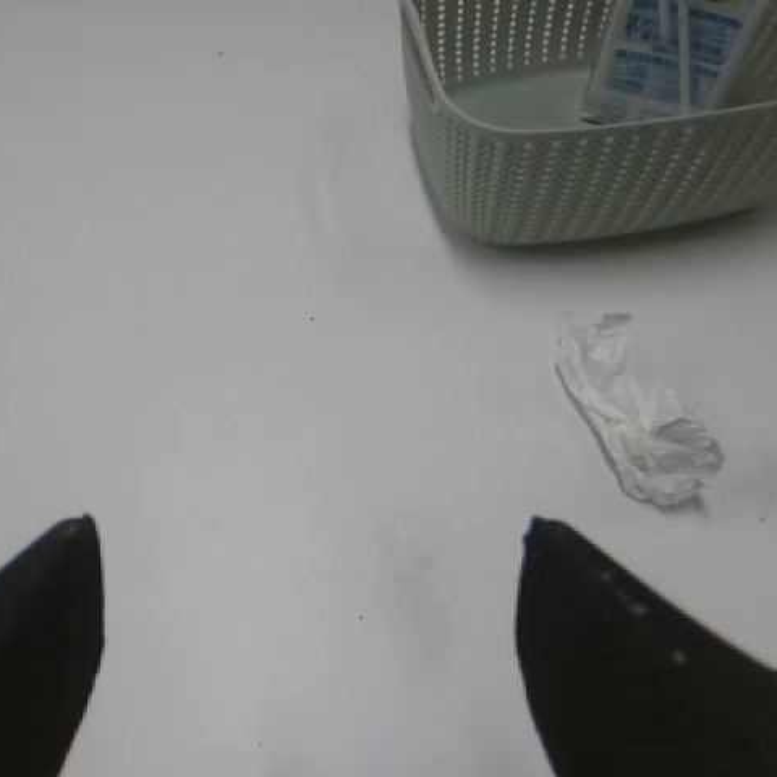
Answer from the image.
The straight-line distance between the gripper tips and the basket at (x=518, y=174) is 0.266 m.
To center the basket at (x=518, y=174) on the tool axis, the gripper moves 0.094 m right and 0.025 m up.
